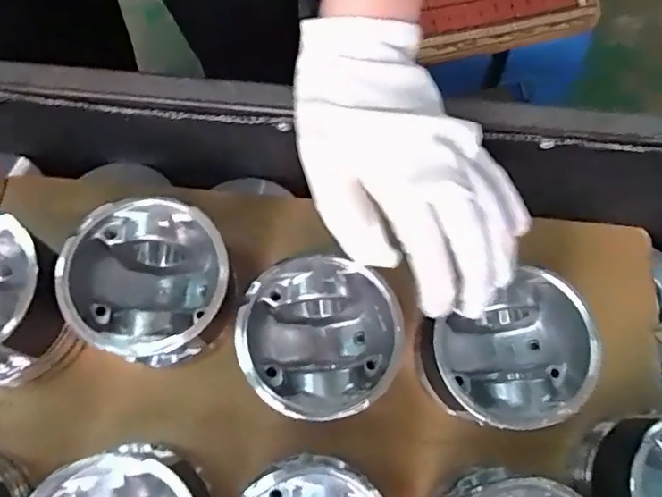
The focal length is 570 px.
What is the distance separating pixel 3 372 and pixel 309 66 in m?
0.31

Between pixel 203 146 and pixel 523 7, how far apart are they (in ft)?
1.29

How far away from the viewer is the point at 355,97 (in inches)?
11.78

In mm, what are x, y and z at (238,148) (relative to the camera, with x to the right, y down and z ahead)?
(-83, -90, 512)

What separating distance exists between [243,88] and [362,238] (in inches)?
5.36

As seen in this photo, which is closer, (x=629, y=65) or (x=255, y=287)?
(x=255, y=287)

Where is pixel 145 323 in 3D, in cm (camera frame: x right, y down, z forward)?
(-12.5, 5.0, 38.4)

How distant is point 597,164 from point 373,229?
0.974ft

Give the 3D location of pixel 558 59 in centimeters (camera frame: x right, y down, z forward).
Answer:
(27.9, -23.2, 69.7)

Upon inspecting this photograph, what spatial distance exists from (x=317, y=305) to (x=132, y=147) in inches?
9.47

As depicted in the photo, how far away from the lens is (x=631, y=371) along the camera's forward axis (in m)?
0.48

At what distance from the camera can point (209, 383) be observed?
45.8 cm

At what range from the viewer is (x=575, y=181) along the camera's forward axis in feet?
1.70

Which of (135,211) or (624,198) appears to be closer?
(135,211)

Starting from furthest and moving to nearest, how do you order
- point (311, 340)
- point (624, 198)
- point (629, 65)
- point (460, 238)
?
point (629, 65) → point (624, 198) → point (311, 340) → point (460, 238)

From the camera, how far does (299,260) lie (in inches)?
15.63

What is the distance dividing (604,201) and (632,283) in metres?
0.08

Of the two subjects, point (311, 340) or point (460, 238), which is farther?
point (311, 340)

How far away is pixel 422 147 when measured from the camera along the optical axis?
28.9 centimetres

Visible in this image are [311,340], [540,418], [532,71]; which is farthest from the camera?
[532,71]

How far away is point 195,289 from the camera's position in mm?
441

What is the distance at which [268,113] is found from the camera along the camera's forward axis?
1.168 ft

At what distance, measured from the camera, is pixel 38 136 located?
1.714 feet
